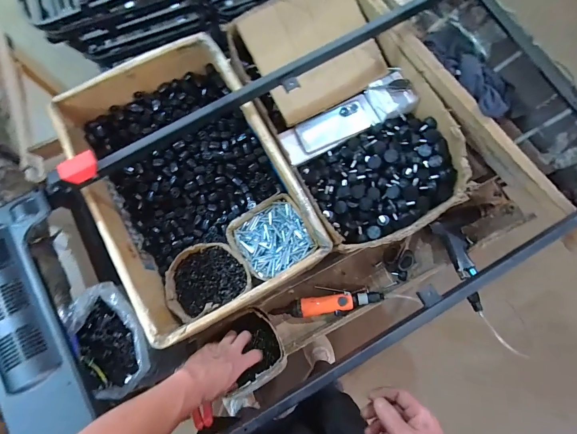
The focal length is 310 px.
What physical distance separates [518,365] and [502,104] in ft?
3.62

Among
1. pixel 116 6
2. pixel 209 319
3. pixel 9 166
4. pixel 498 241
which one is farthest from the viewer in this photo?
pixel 116 6

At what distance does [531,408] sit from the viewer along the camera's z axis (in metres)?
1.15

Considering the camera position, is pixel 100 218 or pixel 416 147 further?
pixel 416 147

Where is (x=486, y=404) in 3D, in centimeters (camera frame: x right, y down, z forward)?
(83.2, 78.8, 129.1)

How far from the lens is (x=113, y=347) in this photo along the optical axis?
0.52 metres

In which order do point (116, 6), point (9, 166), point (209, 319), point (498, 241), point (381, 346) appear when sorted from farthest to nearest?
1. point (116, 6)
2. point (498, 241)
3. point (9, 166)
4. point (209, 319)
5. point (381, 346)

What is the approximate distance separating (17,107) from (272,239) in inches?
30.92

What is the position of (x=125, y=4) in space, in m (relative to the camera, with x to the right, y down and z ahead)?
(-0.561, -0.730, 1.058)

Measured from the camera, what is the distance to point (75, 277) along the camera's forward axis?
31.92 inches

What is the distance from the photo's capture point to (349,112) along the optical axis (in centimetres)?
69.2

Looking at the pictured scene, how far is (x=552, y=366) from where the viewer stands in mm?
1083

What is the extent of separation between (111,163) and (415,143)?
0.59m

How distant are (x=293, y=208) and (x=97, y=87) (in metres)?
0.46

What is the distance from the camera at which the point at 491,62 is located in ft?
2.03

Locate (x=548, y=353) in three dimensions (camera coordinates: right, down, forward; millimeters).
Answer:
(908, 475, 1072)

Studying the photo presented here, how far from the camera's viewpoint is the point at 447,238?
0.71 m

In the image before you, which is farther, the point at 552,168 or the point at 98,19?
the point at 98,19

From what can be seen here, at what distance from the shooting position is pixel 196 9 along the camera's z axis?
45.44 inches

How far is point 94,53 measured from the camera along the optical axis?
115.4cm

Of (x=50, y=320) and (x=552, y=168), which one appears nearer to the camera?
(x=50, y=320)

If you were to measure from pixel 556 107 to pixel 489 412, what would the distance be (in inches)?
50.20

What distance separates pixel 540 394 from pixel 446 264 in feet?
2.88
